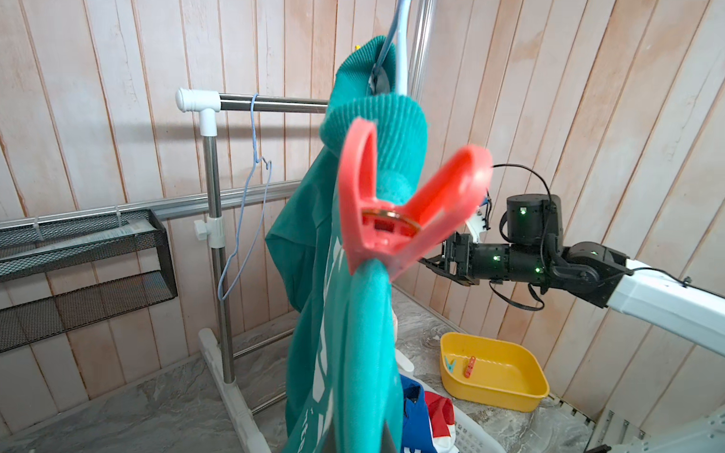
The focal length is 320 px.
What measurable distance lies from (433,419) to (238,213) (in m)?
0.589

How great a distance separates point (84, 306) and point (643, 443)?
97.8 centimetres

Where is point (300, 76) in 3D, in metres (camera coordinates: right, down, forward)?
(-0.146, -0.329, 0.750)

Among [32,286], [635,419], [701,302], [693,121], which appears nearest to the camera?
[701,302]

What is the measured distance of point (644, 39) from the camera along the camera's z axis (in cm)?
62.2

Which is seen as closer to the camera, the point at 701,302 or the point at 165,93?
the point at 701,302

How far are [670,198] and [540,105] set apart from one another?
31.2cm

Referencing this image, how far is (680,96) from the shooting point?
60.1 cm

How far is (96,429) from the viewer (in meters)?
0.595

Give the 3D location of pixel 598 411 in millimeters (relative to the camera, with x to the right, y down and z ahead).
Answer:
(581, 427, 786)

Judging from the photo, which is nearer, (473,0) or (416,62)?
(473,0)

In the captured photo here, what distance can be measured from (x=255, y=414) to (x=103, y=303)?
1.207 ft

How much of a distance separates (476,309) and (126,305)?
0.914m

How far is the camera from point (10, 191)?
0.492 m

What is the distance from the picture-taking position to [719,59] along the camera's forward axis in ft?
1.837

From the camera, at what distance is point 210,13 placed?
58.9 cm

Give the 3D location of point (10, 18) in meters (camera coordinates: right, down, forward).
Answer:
(-0.490, -0.272, 0.437)

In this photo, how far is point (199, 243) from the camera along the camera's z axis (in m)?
0.726

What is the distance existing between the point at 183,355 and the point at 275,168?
1.618 ft

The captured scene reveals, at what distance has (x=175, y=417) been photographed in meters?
0.630

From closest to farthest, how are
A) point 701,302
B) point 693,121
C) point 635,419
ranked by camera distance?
1. point 701,302
2. point 693,121
3. point 635,419

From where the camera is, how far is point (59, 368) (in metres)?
0.602

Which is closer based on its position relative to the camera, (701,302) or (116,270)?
(701,302)
